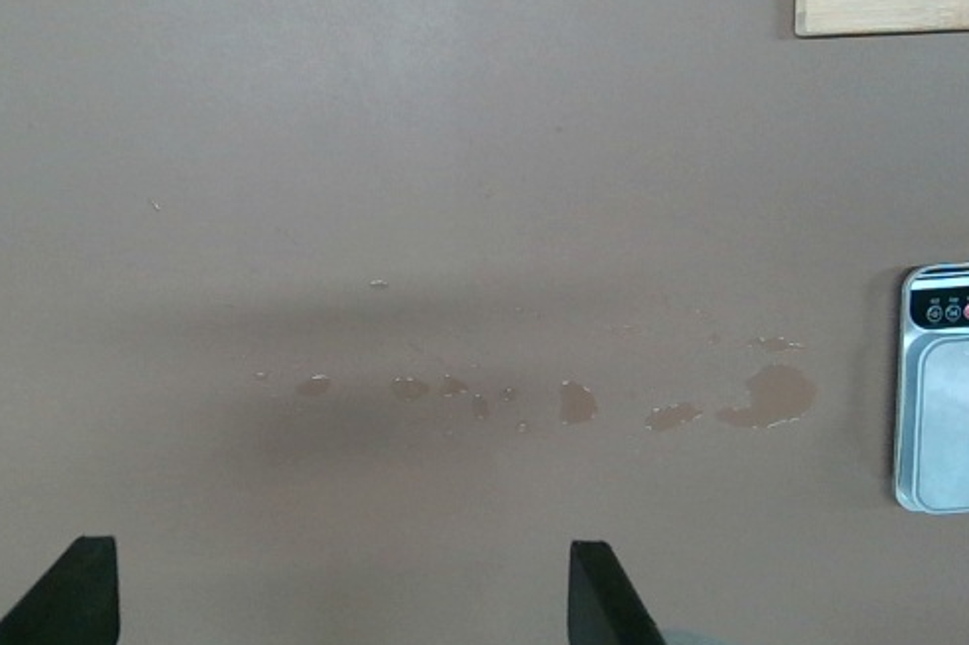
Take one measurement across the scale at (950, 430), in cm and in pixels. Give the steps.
Physical size: about 19.5 cm
Opposite edges: (956, 265), (956, 511)
Apparent size = 511 - 265 = 246 px
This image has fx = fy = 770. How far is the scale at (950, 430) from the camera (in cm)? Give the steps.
Depth = focal length * physical size / apparent size = 770 * 19.5 / 246 = 61.0 cm
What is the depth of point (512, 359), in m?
0.604
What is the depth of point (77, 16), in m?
0.550
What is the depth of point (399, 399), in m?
0.608
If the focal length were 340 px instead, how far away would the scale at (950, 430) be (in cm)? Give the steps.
Depth = focal length * physical size / apparent size = 340 * 19.5 / 246 = 27.0 cm
